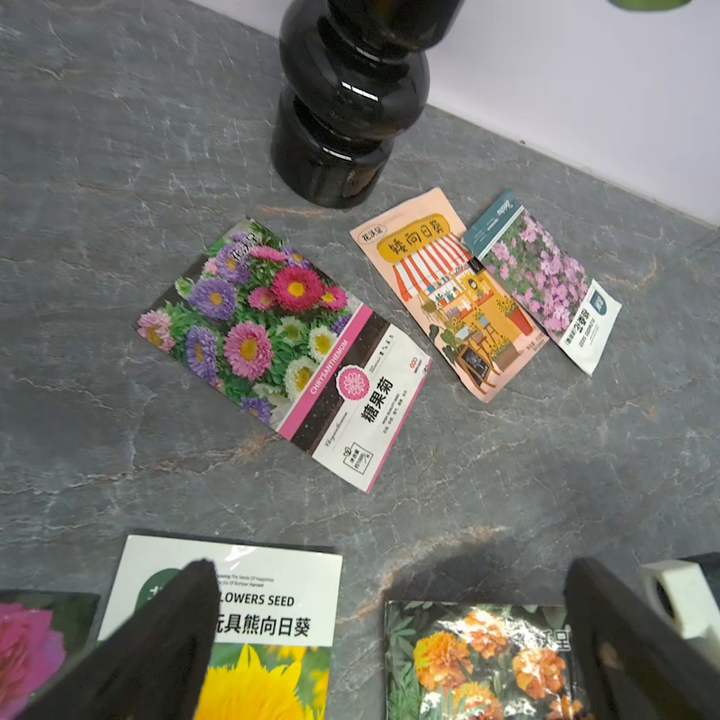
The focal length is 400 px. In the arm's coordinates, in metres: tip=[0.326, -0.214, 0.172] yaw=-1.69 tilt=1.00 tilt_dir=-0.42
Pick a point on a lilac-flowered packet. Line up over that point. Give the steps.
Lilac-flowered packet: at (545, 281)
Going straight down, the gripper lands at: (267, 576)
Gap right in the image ~ 0.239 m
Gap up in the image ~ 0.244 m
Image right, in the arm's axes = (cos(yaw), sin(yaw)) = (cos(-1.69), sin(-1.69)) = (-0.119, -0.993)
Image up, in the arm's axes = (-sin(yaw), cos(yaw)) = (0.993, -0.119)
Move = gap right * image right + gap up * image up = 0.239 * (-0.119, -0.993) + 0.244 * (0.993, -0.119) = (0.214, -0.266) m
Goal = tip + move = (0.326, -0.214) + (0.214, -0.266) = (0.540, -0.480) m
Distance to move = sqrt(0.214**2 + (-0.266)**2) = 0.341 m
Lined up before moving (within 0.02 m)? 0.341 >= 0.02, so no
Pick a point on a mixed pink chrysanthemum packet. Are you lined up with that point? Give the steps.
Mixed pink chrysanthemum packet: at (284, 348)
Going straight down, the gripper lands at: (267, 576)
Gap right in the image ~ -0.004 m
Gap up in the image ~ 0.129 m
Image right, in the arm's axes = (cos(yaw), sin(yaw)) = (cos(-1.69), sin(-1.69)) = (-0.119, -0.993)
Image up, in the arm's axes = (-sin(yaw), cos(yaw)) = (0.993, -0.119)
Move = gap right * image right + gap up * image up = -0.004 * (-0.119, -0.993) + 0.129 * (0.993, -0.119) = (0.129, -0.011) m
Goal = tip + move = (0.326, -0.214) + (0.129, -0.011) = (0.455, -0.225) m
Distance to move = sqrt(0.129**2 + (-0.011)**2) = 0.129 m
Lined up (within 0.02 m)? 0.129 >= 0.02, so no
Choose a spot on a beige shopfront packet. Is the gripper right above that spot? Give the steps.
Beige shopfront packet: at (452, 299)
Going straight down, the gripper lands at: (267, 576)
Gap right in the image ~ 0.129 m
Gap up in the image ~ 0.198 m
Image right, in the arm's axes = (cos(yaw), sin(yaw)) = (cos(-1.69), sin(-1.69)) = (-0.119, -0.993)
Image up, in the arm's axes = (-sin(yaw), cos(yaw)) = (0.993, -0.119)
Move = gap right * image right + gap up * image up = 0.129 * (-0.119, -0.993) + 0.198 * (0.993, -0.119) = (0.181, -0.152) m
Goal = tip + move = (0.326, -0.214) + (0.181, -0.152) = (0.507, -0.366) m
Distance to move = sqrt(0.181**2 + (-0.152)**2) = 0.236 m
Lined up (within 0.02 m)? 0.236 >= 0.02, so no
